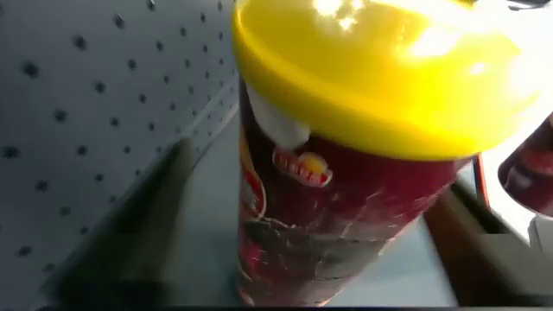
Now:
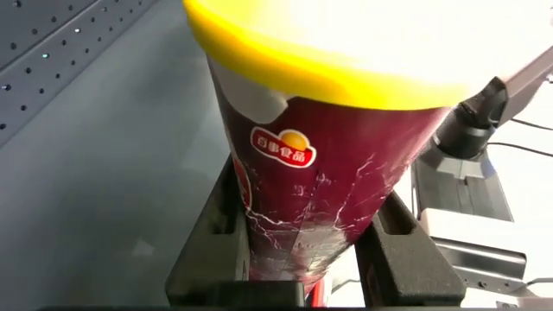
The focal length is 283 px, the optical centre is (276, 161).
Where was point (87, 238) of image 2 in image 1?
out of view
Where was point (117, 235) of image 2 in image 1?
out of view
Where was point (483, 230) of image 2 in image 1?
out of view
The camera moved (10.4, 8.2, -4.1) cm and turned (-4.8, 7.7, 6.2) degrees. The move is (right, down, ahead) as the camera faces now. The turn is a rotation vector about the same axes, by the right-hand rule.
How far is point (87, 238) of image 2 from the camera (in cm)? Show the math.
Same point in image 1: out of view, so can't triangulate
Estimated depth ≈ 20.6 cm
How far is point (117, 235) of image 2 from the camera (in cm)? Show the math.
Same point in image 1: out of view, so can't triangulate
Estimated depth ≈ 20.9 cm
